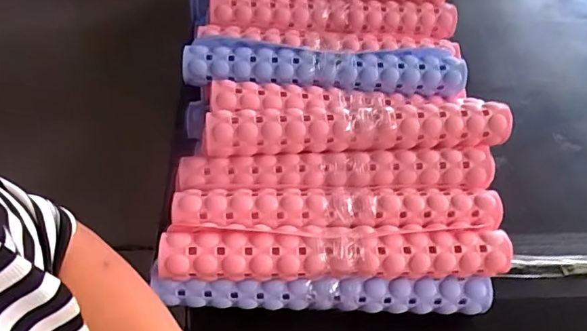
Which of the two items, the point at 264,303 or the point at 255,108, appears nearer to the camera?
the point at 264,303

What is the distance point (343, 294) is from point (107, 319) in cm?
26.2

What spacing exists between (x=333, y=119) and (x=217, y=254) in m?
0.204

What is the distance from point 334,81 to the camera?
0.629 meters

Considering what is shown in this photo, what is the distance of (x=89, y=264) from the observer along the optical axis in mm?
363

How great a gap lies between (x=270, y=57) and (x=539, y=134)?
1.640ft

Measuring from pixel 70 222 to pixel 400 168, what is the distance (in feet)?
1.168

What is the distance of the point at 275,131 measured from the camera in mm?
559

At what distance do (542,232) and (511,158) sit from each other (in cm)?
14.3

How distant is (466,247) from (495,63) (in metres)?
0.559

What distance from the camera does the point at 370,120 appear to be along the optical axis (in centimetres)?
57.1

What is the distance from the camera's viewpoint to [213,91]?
0.596m

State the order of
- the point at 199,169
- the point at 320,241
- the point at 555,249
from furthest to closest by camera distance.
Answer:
the point at 555,249, the point at 199,169, the point at 320,241

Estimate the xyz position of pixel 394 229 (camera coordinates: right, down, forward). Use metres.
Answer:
(0.109, 0.069, 0.521)

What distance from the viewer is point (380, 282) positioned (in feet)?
1.730

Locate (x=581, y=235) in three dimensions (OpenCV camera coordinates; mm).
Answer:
(399, 97, 671)

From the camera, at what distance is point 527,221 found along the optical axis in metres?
0.684

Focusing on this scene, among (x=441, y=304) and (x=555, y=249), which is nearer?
(x=441, y=304)

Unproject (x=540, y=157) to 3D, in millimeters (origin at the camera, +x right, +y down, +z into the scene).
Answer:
(401, -13, 785)

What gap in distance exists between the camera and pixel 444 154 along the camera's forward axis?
0.573m

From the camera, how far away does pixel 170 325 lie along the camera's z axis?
373 mm

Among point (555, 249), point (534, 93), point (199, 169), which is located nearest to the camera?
point (199, 169)

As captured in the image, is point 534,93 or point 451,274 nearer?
point 451,274
